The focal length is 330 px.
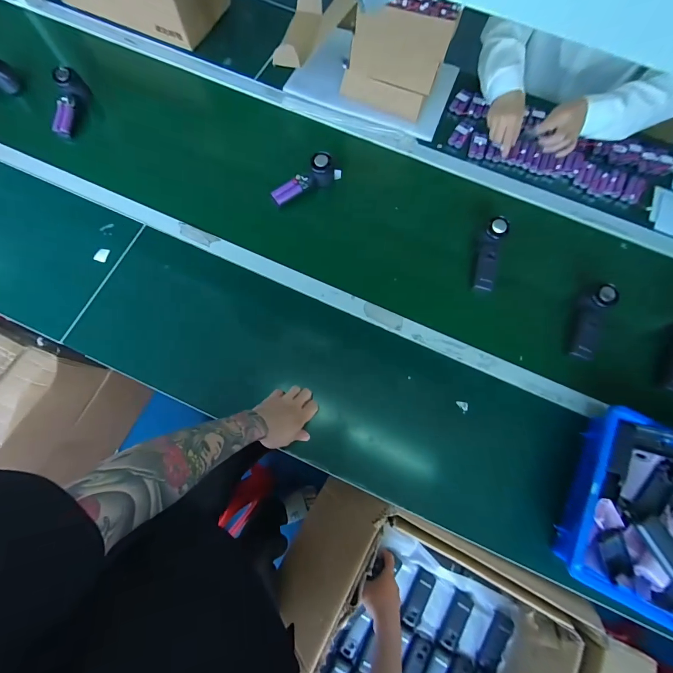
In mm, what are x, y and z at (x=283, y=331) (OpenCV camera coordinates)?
(-161, -15, 995)

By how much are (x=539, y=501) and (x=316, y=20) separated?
1.21 metres

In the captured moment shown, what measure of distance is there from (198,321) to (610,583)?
39.84 inches

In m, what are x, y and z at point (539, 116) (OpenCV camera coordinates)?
(0.510, -0.553, 0.821)

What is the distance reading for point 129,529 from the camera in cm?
28.8

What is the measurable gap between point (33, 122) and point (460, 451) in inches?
52.96

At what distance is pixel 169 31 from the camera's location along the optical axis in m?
0.83

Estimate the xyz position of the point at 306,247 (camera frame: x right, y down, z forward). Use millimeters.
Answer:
(-83, -247, 905)

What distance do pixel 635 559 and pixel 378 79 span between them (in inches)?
41.06

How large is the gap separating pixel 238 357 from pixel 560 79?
1.14 metres

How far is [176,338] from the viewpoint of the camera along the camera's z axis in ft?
2.96

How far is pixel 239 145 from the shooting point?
0.88 metres

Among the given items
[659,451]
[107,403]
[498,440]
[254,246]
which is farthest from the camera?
[107,403]

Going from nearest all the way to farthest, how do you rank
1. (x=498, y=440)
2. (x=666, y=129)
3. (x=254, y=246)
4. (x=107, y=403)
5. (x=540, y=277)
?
(x=498, y=440) → (x=540, y=277) → (x=254, y=246) → (x=107, y=403) → (x=666, y=129)

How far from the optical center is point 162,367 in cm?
88.4

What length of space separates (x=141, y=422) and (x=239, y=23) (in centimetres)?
128.8

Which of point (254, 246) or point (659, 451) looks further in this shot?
point (254, 246)

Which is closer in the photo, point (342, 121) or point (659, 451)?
point (659, 451)

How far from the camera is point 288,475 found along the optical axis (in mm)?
1244

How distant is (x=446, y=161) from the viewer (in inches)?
30.48

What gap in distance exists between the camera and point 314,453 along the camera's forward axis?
104.3 centimetres

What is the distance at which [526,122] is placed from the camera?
83.5cm

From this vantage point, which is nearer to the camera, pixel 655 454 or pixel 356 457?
pixel 655 454
